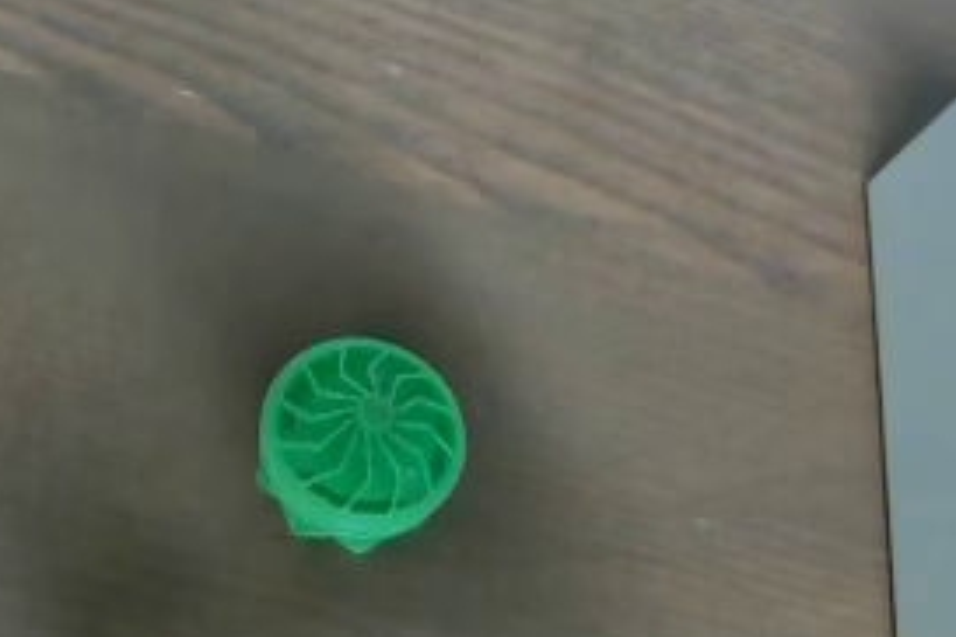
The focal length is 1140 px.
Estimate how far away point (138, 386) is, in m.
0.30
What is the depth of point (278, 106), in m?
0.34
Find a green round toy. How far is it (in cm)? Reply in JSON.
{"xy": [362, 442], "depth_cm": 28.0}
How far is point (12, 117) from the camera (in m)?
0.32
